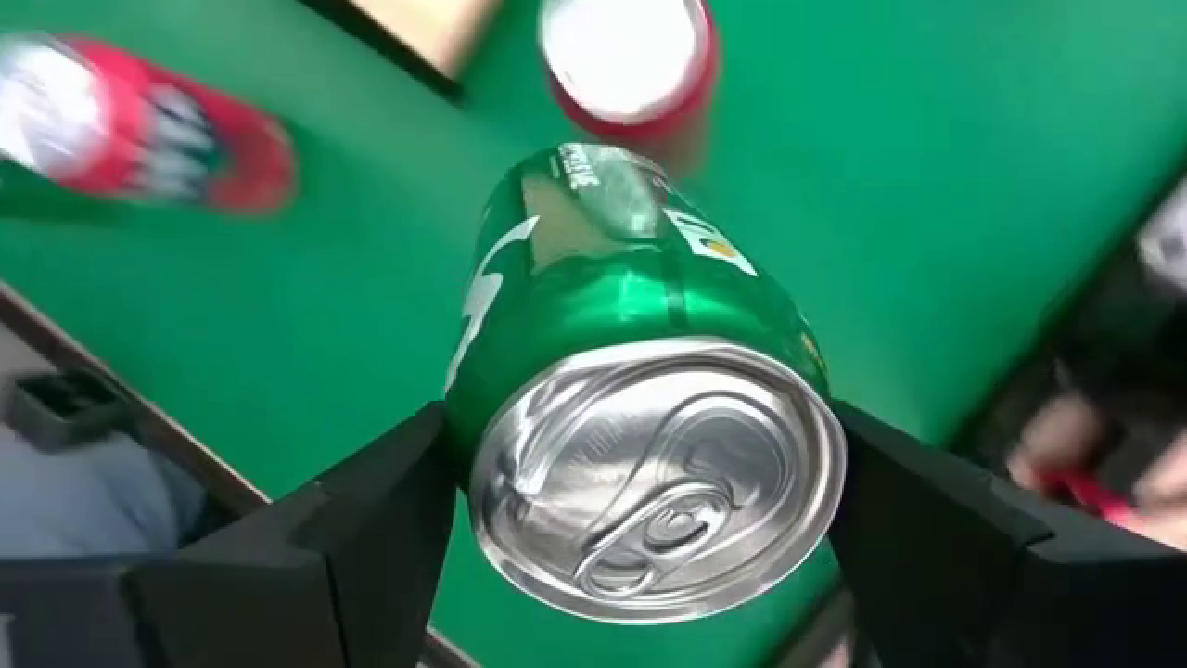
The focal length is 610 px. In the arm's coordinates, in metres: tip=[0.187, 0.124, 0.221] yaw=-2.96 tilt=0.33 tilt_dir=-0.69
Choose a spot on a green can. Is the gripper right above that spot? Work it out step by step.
Green can: pixel (631, 318)
Where the gripper would land: (647, 436)
Error right in the image ≈ 0.001 m
Error up in the image ≈ 0.023 m
Image right, in the arm's axes = (cos(yaw), sin(yaw)) = (cos(-2.96), sin(-2.96)) = (-0.984, -0.181)
Image up, in the arm's axes = (-sin(yaw), cos(yaw)) = (0.181, -0.984)
Move = error right × image right + error up × image up = 0.001 × (-0.984, -0.181) + 0.023 × (0.181, -0.984) = (0.003, -0.023) m
Goal = tip + move = (0.187, 0.124) + (0.003, -0.023) = (0.190, 0.101) m
Length of the move = √(0.003² + (-0.023)²) = 0.023 m
Lined up (within 0.02 m)? 0.023 ≥ 0.02, so no
